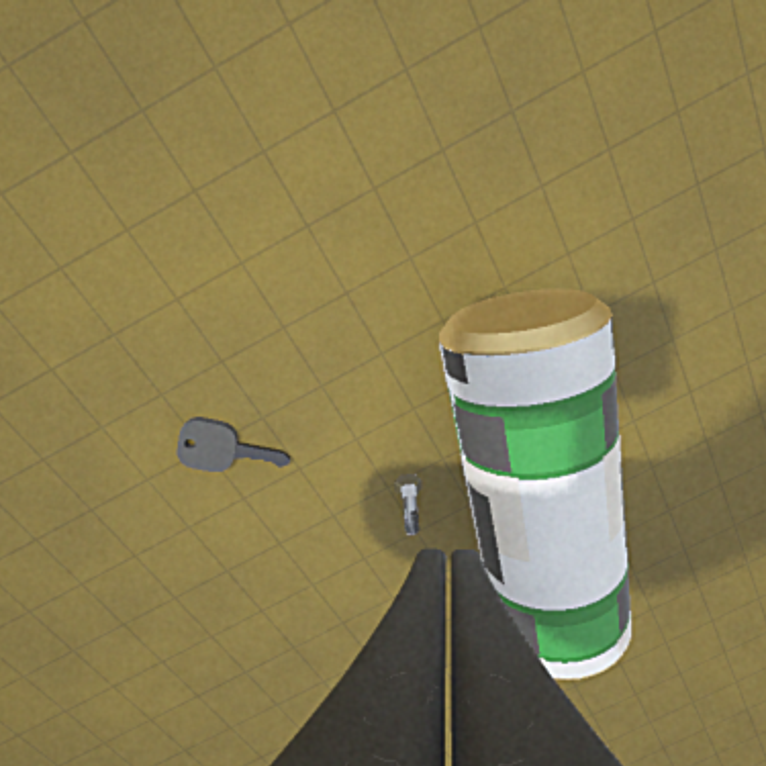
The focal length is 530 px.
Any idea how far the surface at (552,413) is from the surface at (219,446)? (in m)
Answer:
0.120 meters
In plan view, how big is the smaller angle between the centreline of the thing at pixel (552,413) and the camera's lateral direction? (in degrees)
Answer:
77°
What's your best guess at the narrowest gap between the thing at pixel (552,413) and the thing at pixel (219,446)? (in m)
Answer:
0.065 meters
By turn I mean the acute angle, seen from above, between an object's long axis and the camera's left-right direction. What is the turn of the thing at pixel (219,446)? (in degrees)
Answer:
15°
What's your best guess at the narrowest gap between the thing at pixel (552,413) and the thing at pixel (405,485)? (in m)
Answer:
0.021 meters
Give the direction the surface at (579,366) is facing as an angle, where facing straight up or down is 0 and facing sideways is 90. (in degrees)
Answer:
17°
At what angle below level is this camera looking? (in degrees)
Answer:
70°
